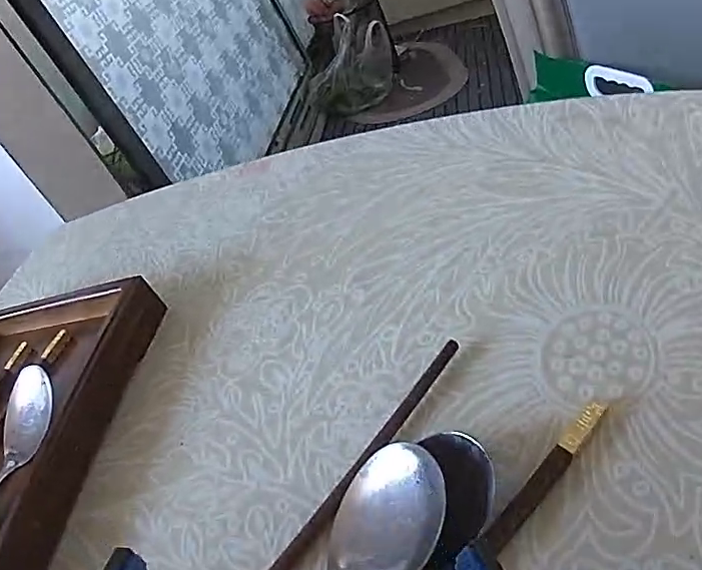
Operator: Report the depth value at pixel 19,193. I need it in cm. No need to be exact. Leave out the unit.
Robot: 73
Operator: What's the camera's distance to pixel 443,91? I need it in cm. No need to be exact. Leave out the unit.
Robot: 165
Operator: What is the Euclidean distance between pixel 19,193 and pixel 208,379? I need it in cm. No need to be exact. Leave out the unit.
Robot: 61
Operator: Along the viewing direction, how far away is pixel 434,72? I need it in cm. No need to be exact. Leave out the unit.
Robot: 176
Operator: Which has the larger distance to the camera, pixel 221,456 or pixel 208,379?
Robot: pixel 208,379
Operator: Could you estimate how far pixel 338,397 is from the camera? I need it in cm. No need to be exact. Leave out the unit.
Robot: 25
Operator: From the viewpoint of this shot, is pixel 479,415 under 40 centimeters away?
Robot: Yes
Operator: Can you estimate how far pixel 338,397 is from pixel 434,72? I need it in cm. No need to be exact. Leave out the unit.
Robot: 168
